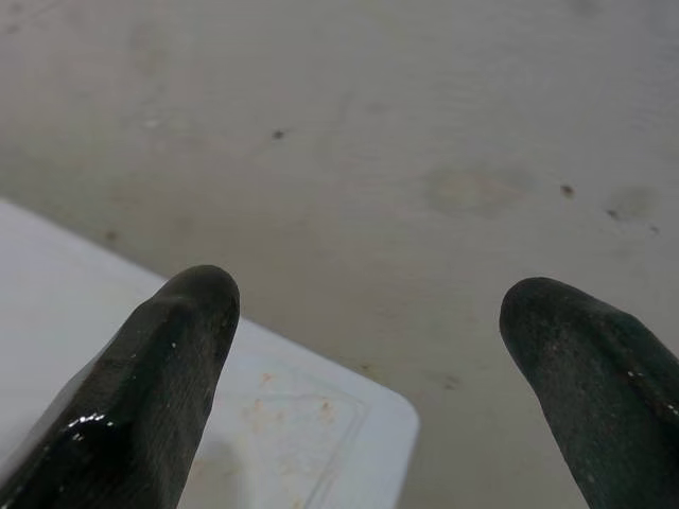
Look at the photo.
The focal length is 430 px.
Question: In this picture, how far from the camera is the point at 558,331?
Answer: 3.2 inches

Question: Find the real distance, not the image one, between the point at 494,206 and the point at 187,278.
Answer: 11.5 inches

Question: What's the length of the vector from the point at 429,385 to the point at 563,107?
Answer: 10.0 inches

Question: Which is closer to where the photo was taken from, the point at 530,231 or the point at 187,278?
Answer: The point at 187,278

